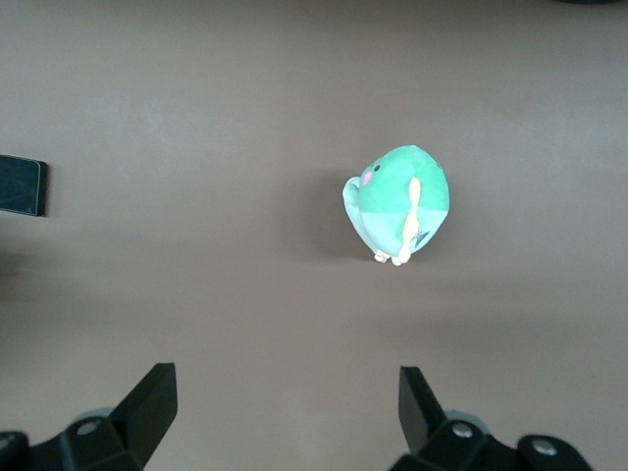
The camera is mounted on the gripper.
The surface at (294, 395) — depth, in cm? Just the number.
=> 62.2
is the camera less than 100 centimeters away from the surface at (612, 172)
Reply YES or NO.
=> YES.
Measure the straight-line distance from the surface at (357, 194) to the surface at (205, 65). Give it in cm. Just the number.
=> 31.3
